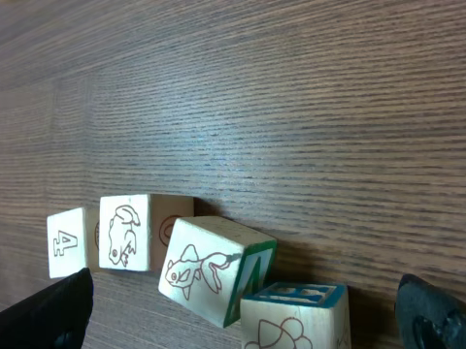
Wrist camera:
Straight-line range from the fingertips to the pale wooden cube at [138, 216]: 2.1 inches.
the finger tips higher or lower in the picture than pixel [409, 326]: Higher.
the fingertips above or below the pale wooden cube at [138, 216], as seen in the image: Below.
